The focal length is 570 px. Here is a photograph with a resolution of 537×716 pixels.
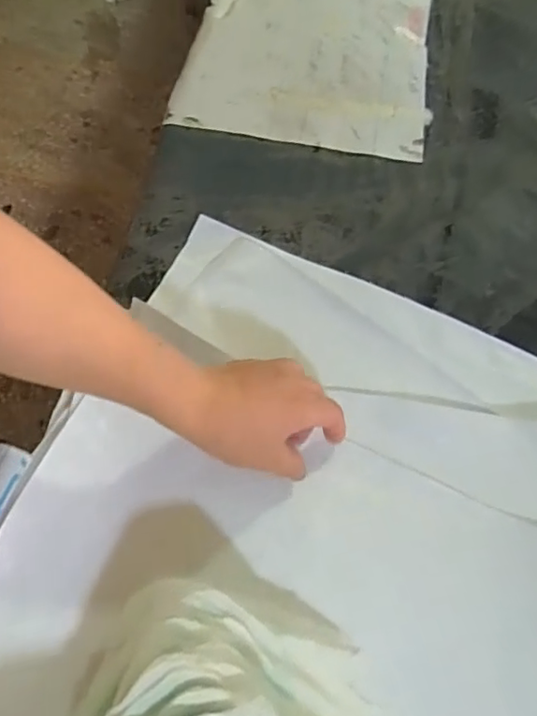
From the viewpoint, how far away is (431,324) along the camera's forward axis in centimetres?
54.2

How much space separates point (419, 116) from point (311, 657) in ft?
1.758

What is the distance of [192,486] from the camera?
1.578 ft

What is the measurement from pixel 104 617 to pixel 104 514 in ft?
0.219

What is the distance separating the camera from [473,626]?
18.11 inches

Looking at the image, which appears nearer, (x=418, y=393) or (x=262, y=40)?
(x=418, y=393)

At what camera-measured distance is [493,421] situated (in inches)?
19.85

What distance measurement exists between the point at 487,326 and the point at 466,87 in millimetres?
305

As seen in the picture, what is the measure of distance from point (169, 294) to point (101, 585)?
24.1 centimetres

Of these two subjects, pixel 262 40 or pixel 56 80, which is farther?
pixel 56 80

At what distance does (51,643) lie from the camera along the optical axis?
429 millimetres

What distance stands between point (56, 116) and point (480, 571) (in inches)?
61.95

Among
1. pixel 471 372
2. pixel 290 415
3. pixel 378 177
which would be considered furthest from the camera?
pixel 378 177

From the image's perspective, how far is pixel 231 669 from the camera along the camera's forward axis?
0.373 m

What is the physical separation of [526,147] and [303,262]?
0.971 feet

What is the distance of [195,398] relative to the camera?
0.372 m

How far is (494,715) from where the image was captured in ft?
1.454

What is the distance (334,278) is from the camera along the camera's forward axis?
54.9cm

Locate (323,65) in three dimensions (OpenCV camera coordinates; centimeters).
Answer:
(6.9, -36.4, 65.4)

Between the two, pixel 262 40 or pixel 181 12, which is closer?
pixel 262 40

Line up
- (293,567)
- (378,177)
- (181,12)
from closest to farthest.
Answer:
(293,567)
(378,177)
(181,12)

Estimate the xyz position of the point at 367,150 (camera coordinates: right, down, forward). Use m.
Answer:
(0.110, -0.234, 0.611)

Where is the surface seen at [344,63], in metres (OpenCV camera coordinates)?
(0.096, -0.369, 0.660)
